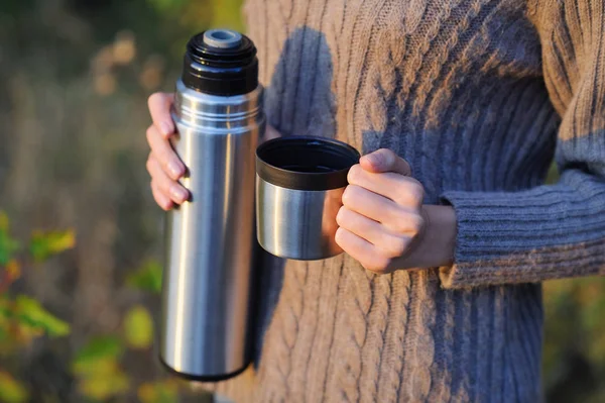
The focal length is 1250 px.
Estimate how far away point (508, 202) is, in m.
0.91
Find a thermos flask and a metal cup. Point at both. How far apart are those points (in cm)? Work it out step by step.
Thermos flask: at (214, 211), depth ≈ 90.0 cm
Metal cup: at (300, 195), depth ≈ 81.8 cm
Difference in the image plane ≈ 6.4 cm
Depth difference = 90.0 - 81.8 = 8.2 cm
Straight-line distance = sqrt(difference in the image plane^2 + depth difference^2) = sqrt(6.4^2 + 8.2^2) = 10.4 cm
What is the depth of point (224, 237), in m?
0.91
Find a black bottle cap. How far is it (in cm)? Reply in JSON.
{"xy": [221, 63], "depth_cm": 85.6}
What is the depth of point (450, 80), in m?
0.90
